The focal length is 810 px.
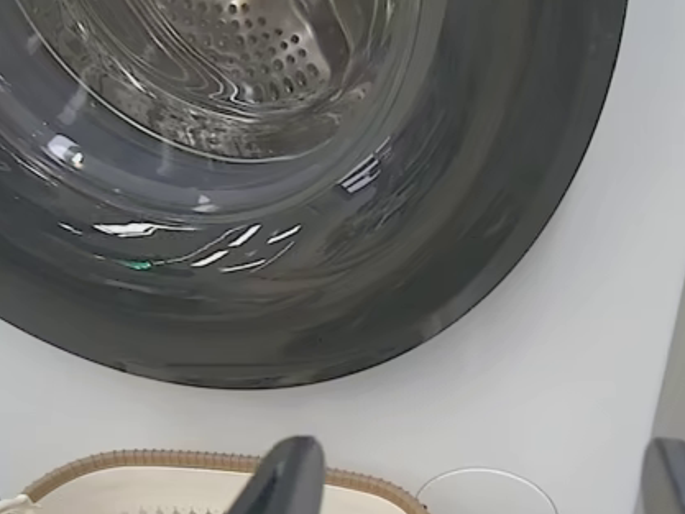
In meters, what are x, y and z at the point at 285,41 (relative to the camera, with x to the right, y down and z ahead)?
(-0.031, -0.118, 0.471)

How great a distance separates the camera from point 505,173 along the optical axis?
1.251ft

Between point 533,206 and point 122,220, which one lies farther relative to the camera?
point 122,220

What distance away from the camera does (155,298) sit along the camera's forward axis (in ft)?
1.604

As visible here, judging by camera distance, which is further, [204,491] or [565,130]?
[204,491]

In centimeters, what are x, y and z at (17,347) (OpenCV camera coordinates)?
(-21.8, 6.2, 58.0)

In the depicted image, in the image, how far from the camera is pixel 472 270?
0.409 meters

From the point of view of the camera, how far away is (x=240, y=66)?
0.487 m

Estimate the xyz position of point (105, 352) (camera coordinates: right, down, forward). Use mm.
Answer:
(-143, 59, 518)

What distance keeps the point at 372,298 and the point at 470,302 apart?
2.13 inches

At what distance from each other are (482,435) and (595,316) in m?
0.121

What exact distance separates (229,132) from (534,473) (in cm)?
29.4

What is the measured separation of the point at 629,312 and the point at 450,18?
19.3cm

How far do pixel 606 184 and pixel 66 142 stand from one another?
317 millimetres

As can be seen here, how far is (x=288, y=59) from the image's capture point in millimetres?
475

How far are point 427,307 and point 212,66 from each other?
0.622 feet

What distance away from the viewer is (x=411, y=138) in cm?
41.8

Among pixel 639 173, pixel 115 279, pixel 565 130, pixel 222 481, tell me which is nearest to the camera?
pixel 565 130

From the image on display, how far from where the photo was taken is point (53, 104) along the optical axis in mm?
515

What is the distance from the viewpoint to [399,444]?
54.8 centimetres

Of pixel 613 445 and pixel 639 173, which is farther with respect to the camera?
pixel 613 445

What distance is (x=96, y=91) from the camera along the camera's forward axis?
51.2cm

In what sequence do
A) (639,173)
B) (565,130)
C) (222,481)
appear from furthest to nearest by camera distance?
1. (222,481)
2. (639,173)
3. (565,130)
